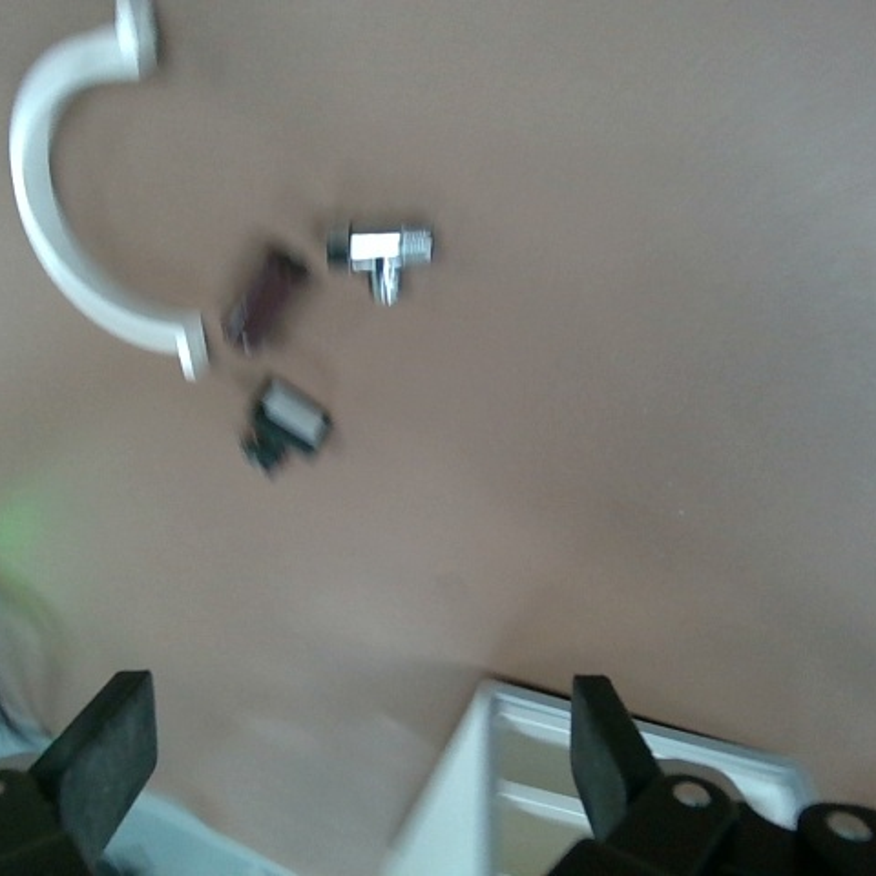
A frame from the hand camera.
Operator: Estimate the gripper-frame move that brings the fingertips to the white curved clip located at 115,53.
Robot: left 0.137 m, then up 0.242 m, then forward 0.211 m
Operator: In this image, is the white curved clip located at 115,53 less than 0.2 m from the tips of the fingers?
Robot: no
